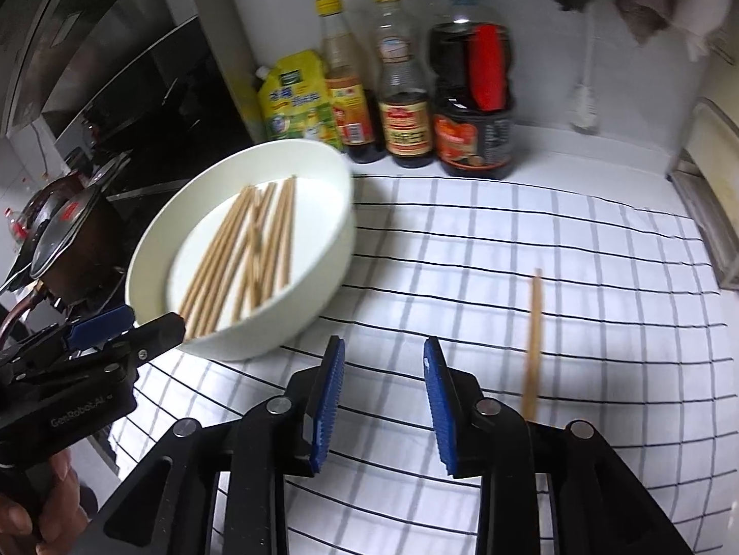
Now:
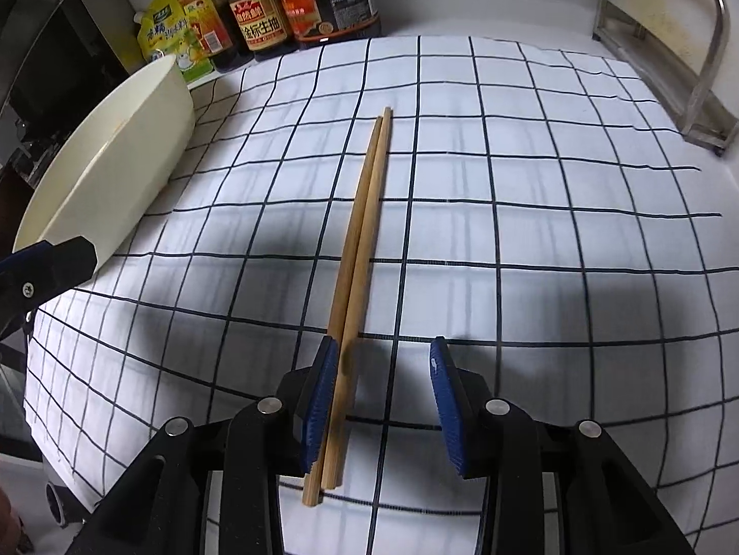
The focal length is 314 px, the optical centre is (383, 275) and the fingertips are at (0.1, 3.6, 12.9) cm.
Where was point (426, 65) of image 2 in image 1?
[563, 227]
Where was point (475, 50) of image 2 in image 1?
[595, 214]
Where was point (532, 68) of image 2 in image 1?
[630, 235]
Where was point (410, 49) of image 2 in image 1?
[549, 206]
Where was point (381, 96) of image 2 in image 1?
[530, 253]
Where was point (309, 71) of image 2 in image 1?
[466, 205]
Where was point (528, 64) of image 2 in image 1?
[627, 230]
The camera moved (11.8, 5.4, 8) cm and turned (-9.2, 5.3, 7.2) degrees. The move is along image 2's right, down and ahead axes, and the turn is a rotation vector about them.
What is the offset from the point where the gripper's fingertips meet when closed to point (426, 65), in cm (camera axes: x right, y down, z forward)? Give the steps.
Match in image 1: (563, 227)
Lens distortion: too large to triangulate
Depth by eye ≈ 21.6 cm
Right of the camera ≈ 3.6 cm
Down from the camera ≈ -17.4 cm
Offset = (right, down, depth) - fingertips = (3.6, -17.4, 21.6) - (0.1, 3.6, 12.9) = (3.5, -21.0, 8.7) cm
Between the fingers? no
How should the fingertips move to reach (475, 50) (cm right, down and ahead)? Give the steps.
Match in image 1: (595, 214)
Lens distortion: too large to triangulate
Depth by eye ≈ 21.3 cm
Right of the camera ≈ 8.1 cm
Down from the camera ≈ -19.7 cm
Offset = (right, down, depth) - fingertips = (8.1, -19.7, 21.3) - (0.1, 3.6, 12.9) = (8.0, -23.3, 8.4) cm
Between the fingers? no
